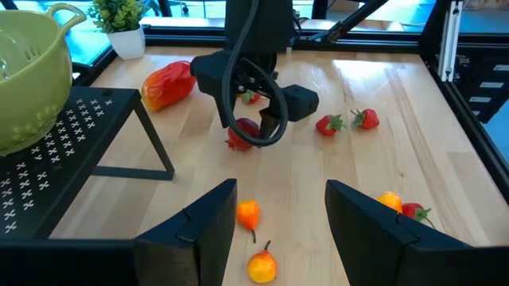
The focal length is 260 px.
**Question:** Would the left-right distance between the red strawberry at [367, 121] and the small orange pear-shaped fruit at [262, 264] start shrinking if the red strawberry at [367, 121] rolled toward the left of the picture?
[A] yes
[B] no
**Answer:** [A]

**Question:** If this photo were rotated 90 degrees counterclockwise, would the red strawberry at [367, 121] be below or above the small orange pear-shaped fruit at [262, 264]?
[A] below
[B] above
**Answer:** [B]

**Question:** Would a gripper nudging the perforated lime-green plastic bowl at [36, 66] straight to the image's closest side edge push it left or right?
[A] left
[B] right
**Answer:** [A]

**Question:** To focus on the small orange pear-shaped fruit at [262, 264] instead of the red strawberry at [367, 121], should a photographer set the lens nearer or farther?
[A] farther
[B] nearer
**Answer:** [B]

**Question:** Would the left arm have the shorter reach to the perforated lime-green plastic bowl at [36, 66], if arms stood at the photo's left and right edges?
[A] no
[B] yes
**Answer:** [B]

